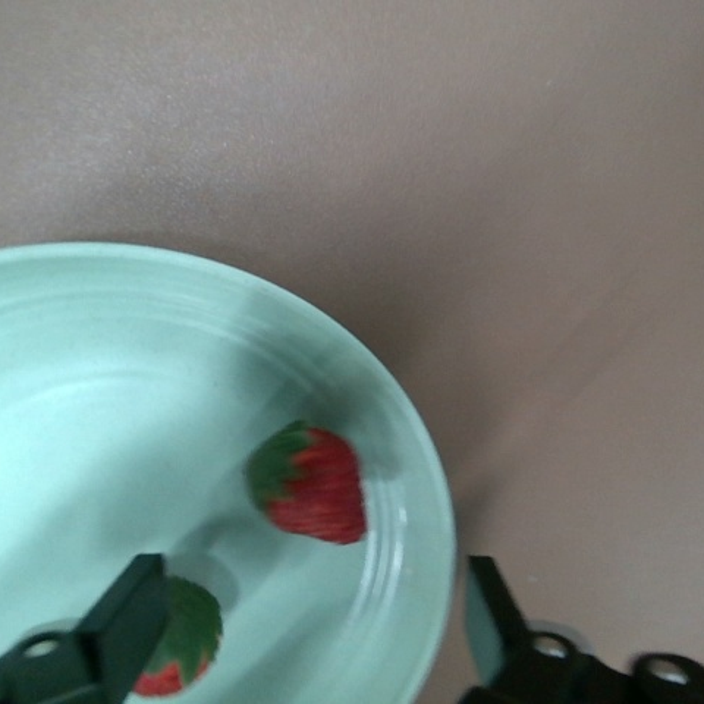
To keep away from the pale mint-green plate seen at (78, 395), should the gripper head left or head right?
right
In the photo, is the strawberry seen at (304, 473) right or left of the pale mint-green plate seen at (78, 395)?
right
